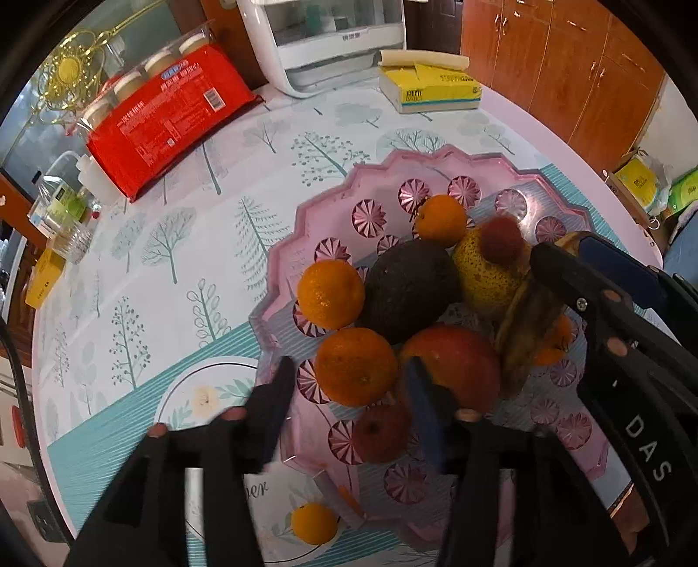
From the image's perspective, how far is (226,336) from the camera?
223 millimetres

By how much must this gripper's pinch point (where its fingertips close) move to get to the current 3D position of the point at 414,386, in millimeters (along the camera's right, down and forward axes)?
(27, 1, -30)

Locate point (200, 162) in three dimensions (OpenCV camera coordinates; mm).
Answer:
(-231, -209, 338)

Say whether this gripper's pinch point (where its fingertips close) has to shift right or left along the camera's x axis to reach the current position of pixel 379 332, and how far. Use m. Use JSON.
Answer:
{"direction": "right", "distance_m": 0.020}

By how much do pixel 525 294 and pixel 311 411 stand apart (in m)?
0.137

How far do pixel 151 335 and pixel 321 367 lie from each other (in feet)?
0.728

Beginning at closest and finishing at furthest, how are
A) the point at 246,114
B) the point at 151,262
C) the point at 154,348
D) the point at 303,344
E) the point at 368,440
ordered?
the point at 368,440 < the point at 303,344 < the point at 154,348 < the point at 151,262 < the point at 246,114

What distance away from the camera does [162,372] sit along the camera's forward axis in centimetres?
21.7

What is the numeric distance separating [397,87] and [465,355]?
1.143 feet

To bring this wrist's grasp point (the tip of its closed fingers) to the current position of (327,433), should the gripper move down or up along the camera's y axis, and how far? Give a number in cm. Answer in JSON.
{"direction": "down", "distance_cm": 4.2}

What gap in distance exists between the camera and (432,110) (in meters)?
0.308

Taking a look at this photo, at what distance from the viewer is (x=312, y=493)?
165 mm

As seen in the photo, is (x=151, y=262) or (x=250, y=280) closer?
(x=250, y=280)

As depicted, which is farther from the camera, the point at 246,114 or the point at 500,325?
the point at 246,114

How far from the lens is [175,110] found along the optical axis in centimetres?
28.4

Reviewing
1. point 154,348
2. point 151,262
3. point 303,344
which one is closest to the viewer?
point 303,344

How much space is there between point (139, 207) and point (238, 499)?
468mm

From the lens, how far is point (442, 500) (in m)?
0.113

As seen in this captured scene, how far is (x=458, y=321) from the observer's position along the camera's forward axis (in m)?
0.193

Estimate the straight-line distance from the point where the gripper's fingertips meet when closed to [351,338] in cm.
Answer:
1.5

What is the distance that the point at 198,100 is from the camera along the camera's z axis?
299mm

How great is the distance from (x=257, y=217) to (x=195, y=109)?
268 mm

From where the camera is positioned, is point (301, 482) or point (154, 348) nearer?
point (301, 482)

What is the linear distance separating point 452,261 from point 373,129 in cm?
24.2

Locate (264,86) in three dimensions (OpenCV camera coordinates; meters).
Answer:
(-0.177, -0.446, 0.423)

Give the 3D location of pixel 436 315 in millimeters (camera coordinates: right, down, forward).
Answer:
(55, 13, 162)

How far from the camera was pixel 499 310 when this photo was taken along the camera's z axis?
154 mm
